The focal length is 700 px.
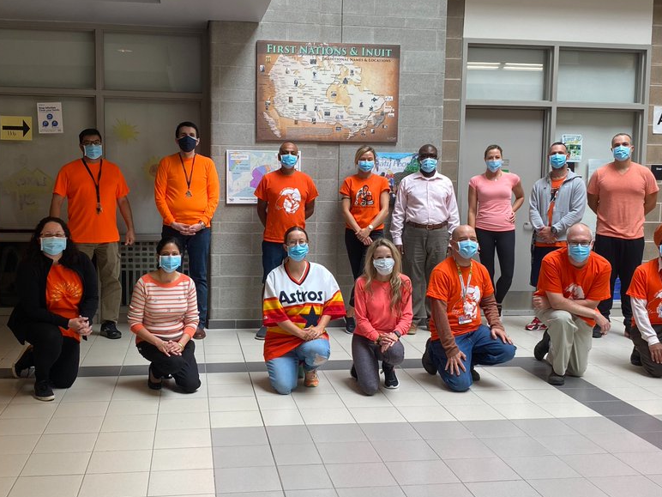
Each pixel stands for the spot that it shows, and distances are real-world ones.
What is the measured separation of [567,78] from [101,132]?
4915 mm

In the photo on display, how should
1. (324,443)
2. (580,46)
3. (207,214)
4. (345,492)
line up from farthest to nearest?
(580,46), (207,214), (324,443), (345,492)

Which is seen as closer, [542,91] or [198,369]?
[198,369]

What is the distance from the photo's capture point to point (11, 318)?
4.34m

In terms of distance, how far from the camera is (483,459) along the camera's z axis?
3.52 m

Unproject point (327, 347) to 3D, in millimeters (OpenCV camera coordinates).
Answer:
(-27, 644, 4549)

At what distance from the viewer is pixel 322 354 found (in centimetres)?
453

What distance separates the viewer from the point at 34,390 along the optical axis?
14.4 feet

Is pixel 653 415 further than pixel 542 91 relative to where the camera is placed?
No

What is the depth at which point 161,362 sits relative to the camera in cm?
443

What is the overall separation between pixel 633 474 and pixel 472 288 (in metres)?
1.69

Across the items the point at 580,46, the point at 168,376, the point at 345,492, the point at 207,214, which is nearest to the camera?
the point at 345,492

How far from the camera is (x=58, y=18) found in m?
6.43

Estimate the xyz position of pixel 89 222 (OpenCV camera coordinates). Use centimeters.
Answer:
(-211, -22, 599)

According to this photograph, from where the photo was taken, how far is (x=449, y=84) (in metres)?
7.26

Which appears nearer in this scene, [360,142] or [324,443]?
[324,443]

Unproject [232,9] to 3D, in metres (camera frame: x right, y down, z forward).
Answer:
(-0.86, -2.10, 6.08)

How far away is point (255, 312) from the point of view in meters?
6.74

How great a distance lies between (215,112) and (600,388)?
4.03 metres

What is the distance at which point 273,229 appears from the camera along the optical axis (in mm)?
6190

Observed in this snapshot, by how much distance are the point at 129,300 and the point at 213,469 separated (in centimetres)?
391

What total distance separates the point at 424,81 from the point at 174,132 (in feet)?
8.28

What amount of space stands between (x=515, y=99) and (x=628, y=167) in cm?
152
